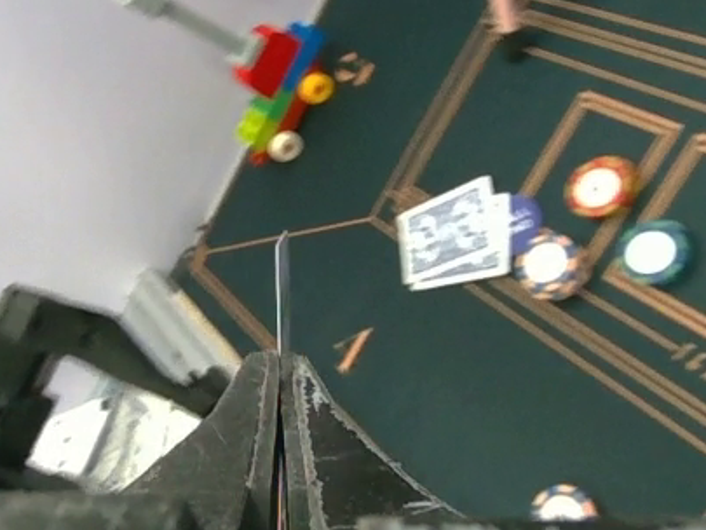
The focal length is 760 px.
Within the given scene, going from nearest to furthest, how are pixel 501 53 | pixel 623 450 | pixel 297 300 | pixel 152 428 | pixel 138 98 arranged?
pixel 152 428, pixel 623 450, pixel 501 53, pixel 297 300, pixel 138 98

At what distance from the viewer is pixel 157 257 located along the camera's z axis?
88.6cm

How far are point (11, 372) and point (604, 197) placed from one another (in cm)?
37.9

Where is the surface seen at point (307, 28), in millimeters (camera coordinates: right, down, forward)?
(-45, -225, 722)

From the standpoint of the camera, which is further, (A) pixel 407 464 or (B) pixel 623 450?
(A) pixel 407 464

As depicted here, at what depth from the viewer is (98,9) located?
710 mm

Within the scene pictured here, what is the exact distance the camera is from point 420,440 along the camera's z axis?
579 millimetres

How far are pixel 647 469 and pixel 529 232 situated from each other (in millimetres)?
180

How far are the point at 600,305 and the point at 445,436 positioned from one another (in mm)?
147

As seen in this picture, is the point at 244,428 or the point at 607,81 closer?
the point at 244,428

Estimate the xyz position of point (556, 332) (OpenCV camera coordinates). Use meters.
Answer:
(0.138, 0.046, 0.530)

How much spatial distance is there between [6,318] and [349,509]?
29.3 centimetres

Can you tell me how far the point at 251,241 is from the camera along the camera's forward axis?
2.546 ft

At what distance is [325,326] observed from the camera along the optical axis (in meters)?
0.676

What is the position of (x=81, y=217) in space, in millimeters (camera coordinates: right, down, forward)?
(-299, -52, 807)

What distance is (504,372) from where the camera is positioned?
0.549 m

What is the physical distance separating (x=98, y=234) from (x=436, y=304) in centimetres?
42.2

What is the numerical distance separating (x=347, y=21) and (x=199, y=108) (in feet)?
0.616

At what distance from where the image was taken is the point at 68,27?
2.306 ft

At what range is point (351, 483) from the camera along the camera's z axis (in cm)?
8.3

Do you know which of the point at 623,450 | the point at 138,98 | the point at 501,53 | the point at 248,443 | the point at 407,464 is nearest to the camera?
the point at 248,443

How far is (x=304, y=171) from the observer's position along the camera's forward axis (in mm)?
746

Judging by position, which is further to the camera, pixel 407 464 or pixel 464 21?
pixel 464 21
